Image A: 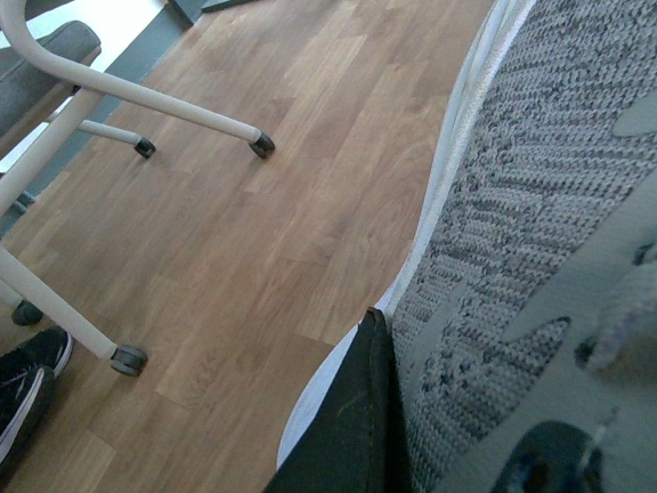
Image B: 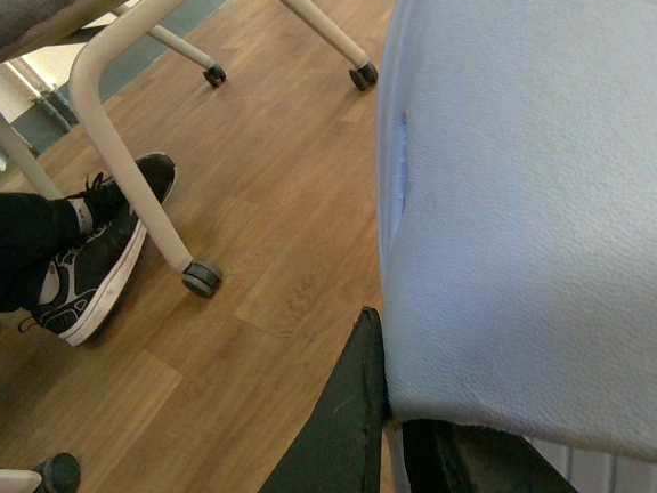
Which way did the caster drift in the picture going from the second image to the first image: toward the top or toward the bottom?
toward the bottom
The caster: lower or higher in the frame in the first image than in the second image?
lower
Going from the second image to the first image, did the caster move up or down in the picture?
down
